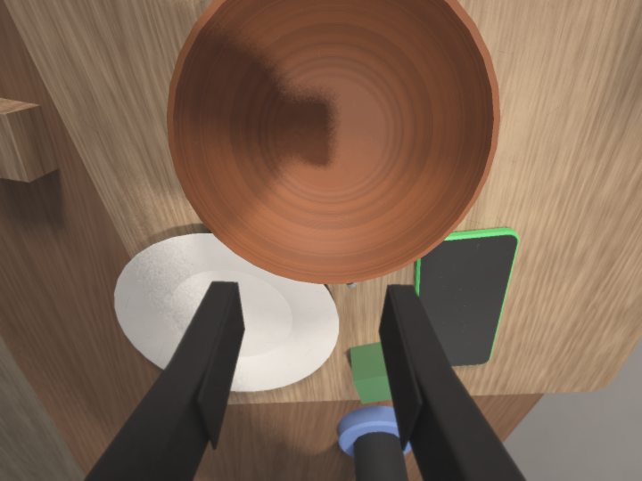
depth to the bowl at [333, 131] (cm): 20
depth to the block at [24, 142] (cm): 19
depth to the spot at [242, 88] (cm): 18
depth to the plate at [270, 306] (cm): 28
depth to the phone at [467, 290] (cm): 26
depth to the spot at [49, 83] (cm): 19
